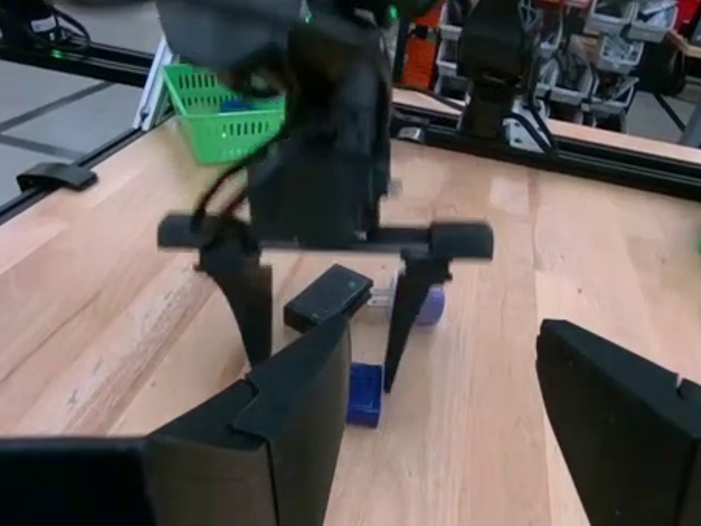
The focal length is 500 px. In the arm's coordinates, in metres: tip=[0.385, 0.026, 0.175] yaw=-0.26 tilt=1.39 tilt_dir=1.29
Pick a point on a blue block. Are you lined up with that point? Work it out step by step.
Blue block: at (365, 373)
Spot straight below the gripper: below the image
Error right in the image: about -0.009 m
Error up in the image: about 0.131 m
Image right, in the arm's axes = (cos(yaw), sin(yaw)) = (cos(-0.26), sin(-0.26)) = (0.966, -0.257)
Image up, in the arm's axes = (-sin(yaw), cos(yaw)) = (0.257, 0.966)
Move = error right * image right + error up * image up = -0.009 * (0.966, -0.257) + 0.131 * (0.257, 0.966) = (0.025, 0.129) m
New position = tip + move = (0.385, 0.026) + (0.025, 0.129) = (0.410, 0.155) m
Length of the move = sqrt(0.025^2 + 0.129^2) = 0.131 m
Lined up (within 0.02 m)? 0.131 >= 0.02, so no
